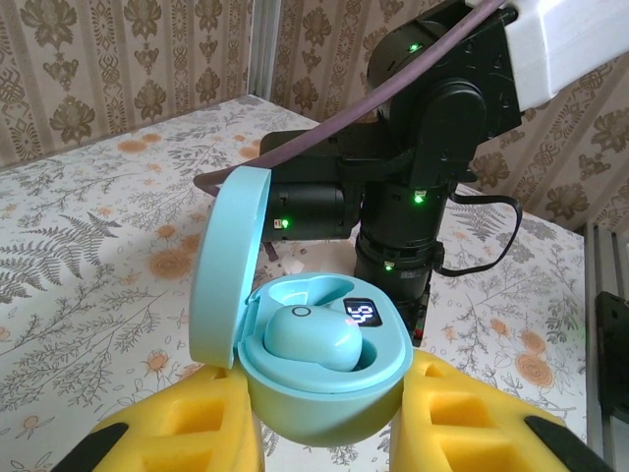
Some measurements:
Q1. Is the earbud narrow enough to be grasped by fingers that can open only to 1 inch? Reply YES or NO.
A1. YES

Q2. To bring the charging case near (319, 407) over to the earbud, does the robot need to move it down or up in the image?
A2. up

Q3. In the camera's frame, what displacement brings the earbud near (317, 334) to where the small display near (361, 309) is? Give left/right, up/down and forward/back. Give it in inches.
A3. 0.4 inches right, then 0.0 inches up, then 0.8 inches forward

